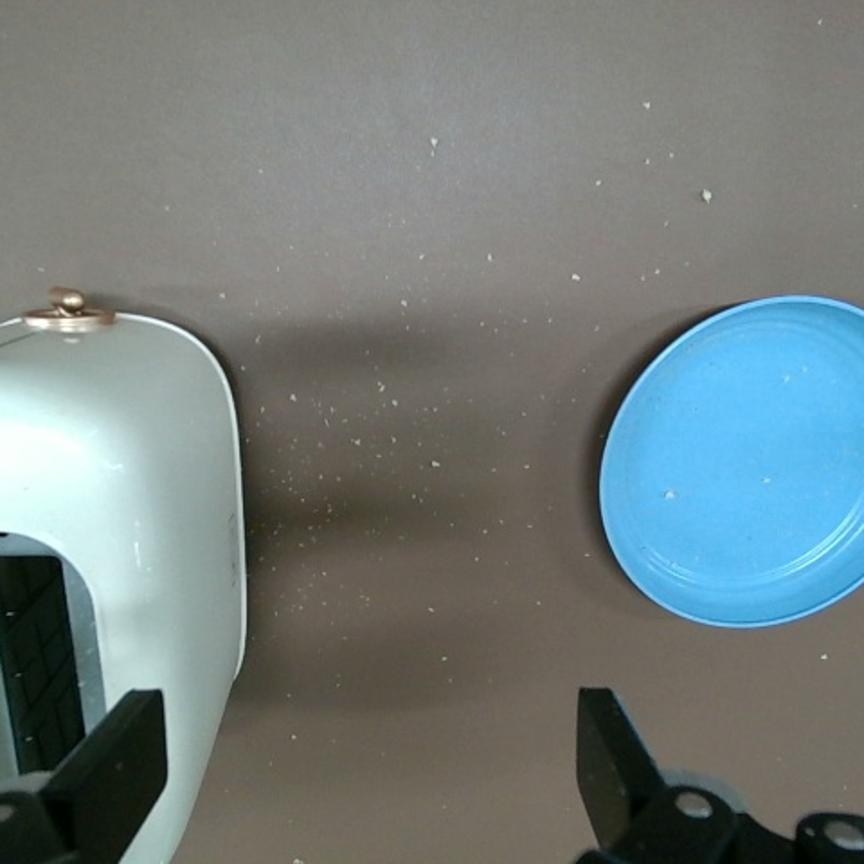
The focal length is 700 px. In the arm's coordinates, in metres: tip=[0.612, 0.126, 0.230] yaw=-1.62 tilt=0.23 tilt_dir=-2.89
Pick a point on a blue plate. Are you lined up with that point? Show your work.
Blue plate: pixel (774, 445)
Where the gripper would land: (368, 425)
Gap right in the picture ~ 0.235 m
Gap up in the picture ~ -0.021 m
Picture right, in the arm's axes = (cos(yaw), sin(yaw)) = (cos(-1.62), sin(-1.62)) = (-0.049, -0.999)
Picture up, in the arm's axes = (-sin(yaw), cos(yaw)) = (0.999, -0.049)
Move = gap right * picture right + gap up * picture up = 0.235 * (-0.049, -0.999) + (-0.021) * (0.999, -0.049) = (-0.032, -0.234) m
Goal = tip + move = (0.612, 0.126) + (-0.032, -0.234) = (0.580, -0.108) m
Length of the move = sqrt((-0.032)**2 + (-0.234)**2) = 0.236 m
Lined up (within 0.02 m)? 0.236 >= 0.02, so no
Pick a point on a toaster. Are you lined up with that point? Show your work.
Toaster: pixel (49, 459)
Where the gripper would land: (368, 425)
Gap right in the picture ~ -0.099 m
Gap up in the picture ~ 0.040 m (as if seen from straight overhead; perspective puts the point's pixel below the landing spot)
Picture right, in the arm's axes = (cos(yaw), sin(yaw)) = (cos(-1.62), sin(-1.62)) = (-0.049, -0.999)
Picture up, in the arm's axes = (-sin(yaw), cos(yaw)) = (0.999, -0.049)
Move = gap right * picture right + gap up * picture up = -0.099 * (-0.049, -0.999) + 0.040 * (0.999, -0.049) = (0.045, 0.097) m
Goal = tip + move = (0.612, 0.126) + (0.045, 0.097) = (0.657, 0.223) m
Length of the move = sqrt(0.045**2 + 0.097**2) = 0.107 m
Lined up (within 0.02 m)? 0.107 >= 0.02, so no
